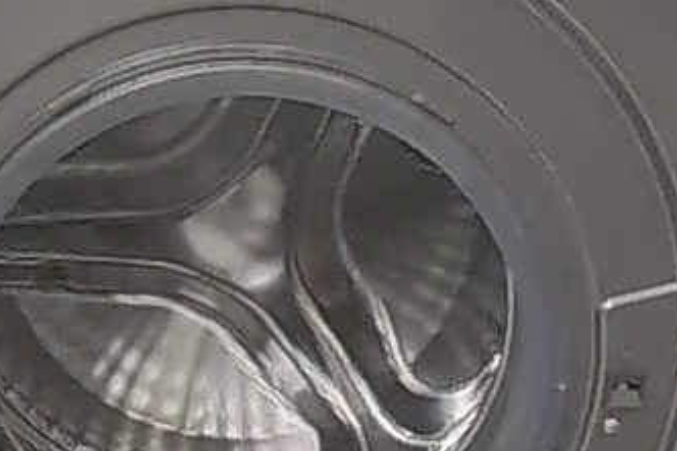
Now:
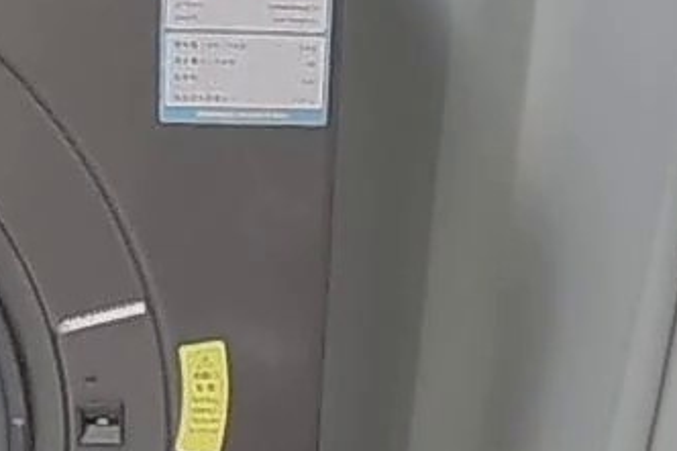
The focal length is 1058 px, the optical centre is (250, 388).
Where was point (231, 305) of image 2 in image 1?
out of view
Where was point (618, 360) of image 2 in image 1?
out of view
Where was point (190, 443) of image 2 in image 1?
out of view
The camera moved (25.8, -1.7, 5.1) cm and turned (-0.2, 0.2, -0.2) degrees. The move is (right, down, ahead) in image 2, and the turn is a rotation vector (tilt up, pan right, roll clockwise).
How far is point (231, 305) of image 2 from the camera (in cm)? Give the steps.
In image 1: out of view, so can't triangulate
Estimated depth ≈ 44.8 cm
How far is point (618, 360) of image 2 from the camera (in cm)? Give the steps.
In image 1: out of view, so can't triangulate
Estimated depth ≈ 106.6 cm
